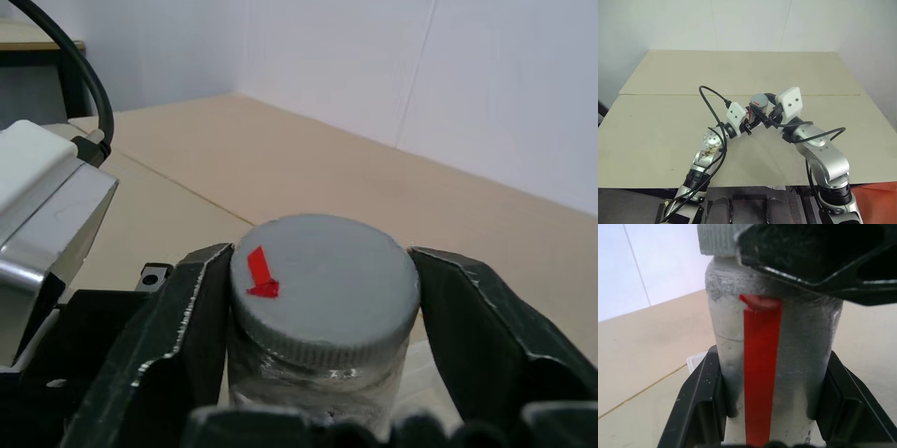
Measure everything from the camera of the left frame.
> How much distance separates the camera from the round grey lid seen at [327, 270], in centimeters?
8.7 cm
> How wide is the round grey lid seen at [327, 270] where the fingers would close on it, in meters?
0.041 m
